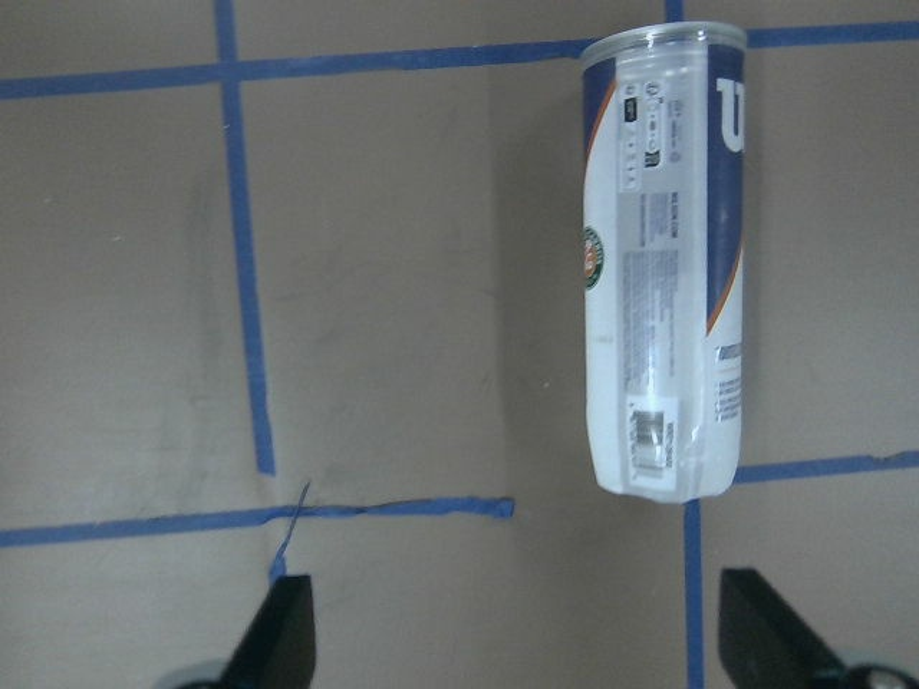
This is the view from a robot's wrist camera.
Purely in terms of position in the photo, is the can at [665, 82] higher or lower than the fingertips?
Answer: higher
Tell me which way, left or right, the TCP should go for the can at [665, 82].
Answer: right
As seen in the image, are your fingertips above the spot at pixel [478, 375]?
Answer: no
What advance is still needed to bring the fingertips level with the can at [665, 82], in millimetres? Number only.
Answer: 144
